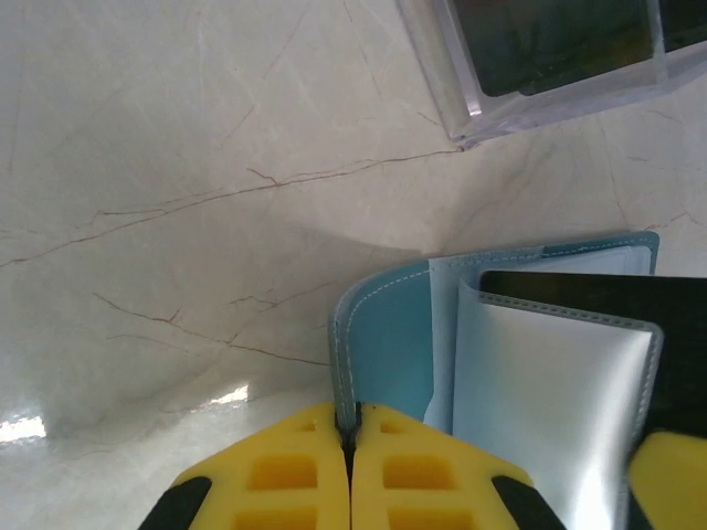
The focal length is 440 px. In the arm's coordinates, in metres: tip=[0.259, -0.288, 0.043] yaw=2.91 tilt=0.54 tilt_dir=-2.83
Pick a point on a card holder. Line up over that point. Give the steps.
Card holder: pixel (389, 342)
Spot straight below the gripper: (305, 382)
Gap right in the picture ≈ 0.022 m
Gap up in the picture ≈ 0.009 m
Picture right, in the arm's axes = (cos(yaw), sin(yaw)) = (cos(2.91), sin(2.91)) = (-0.973, 0.230)
Picture up, in the arm's axes = (-sin(yaw), cos(yaw)) = (-0.230, -0.973)
Move = gap right × picture right + gap up × picture up = 0.022 × (-0.973, 0.230) + 0.009 × (-0.230, -0.973) = (-0.023, -0.004) m
Goal = tip + move = (0.259, -0.288) + (-0.023, -0.004) = (0.236, -0.292) m
Length of the move = √((-0.023)² + (-0.004)²) = 0.023 m
Lined up to begin with (within 0.02 m)? 0.023 ≥ 0.02, so no
